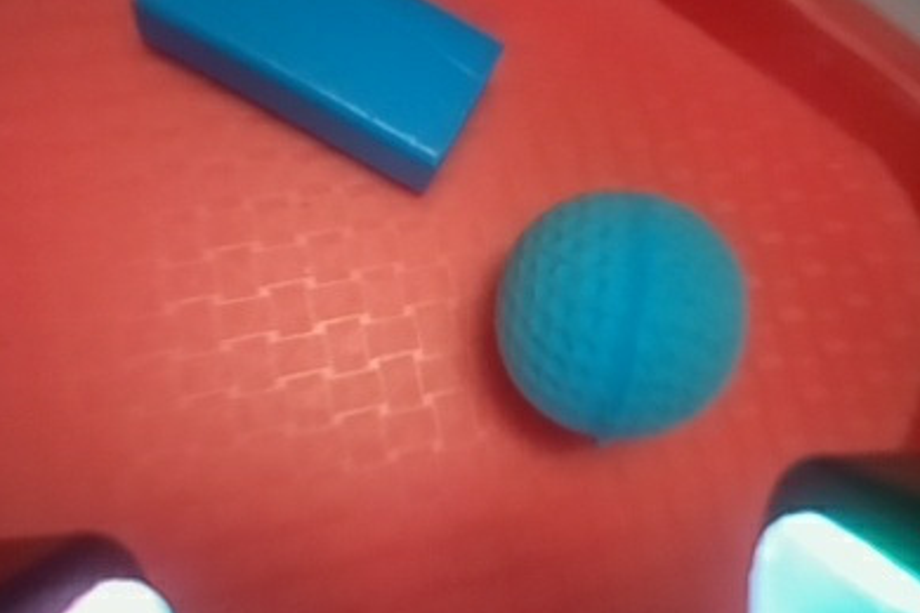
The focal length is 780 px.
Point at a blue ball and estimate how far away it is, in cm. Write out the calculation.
Location: (621, 314)
Edge pixels: (496, 317), (746, 317)
Size in pixels = 746 - 496 = 250 px
Actual size ≈ 3.8 cm
Distance from the camera = focal length × actual size / size in pixels = 780 × 3.8 / 250 = 11.9 cm
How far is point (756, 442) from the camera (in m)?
0.152
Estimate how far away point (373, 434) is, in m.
0.138
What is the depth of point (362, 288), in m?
0.142
